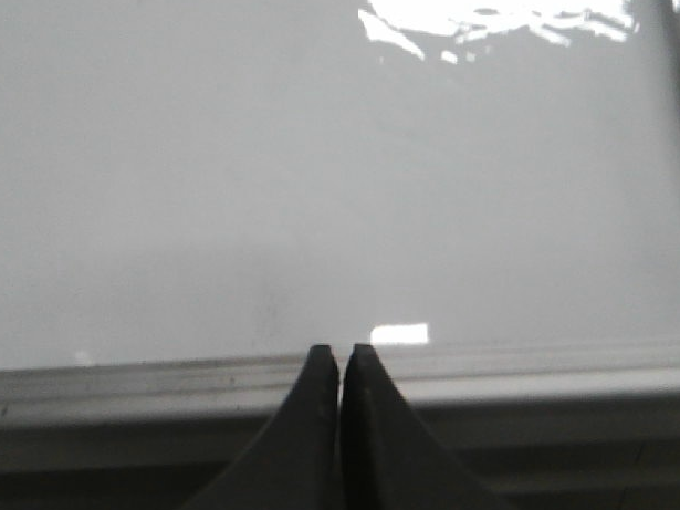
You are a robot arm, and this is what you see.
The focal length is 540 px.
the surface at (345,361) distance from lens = 4 inches
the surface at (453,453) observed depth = 8 inches
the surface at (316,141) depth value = 8 inches
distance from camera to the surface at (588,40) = 8 inches
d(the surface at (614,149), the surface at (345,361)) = 6 inches
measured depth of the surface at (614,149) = 8 inches
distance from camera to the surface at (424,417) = 8 inches
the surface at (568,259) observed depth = 8 inches
